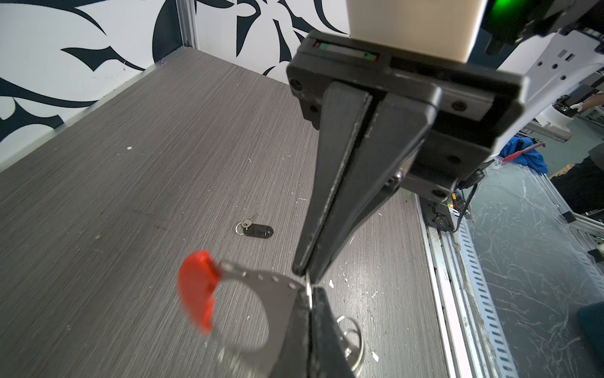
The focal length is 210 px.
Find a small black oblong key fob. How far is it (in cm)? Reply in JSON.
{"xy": [263, 231], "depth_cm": 36.0}
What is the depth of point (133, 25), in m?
0.49
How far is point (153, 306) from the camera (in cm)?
26.6
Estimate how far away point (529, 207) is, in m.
0.62
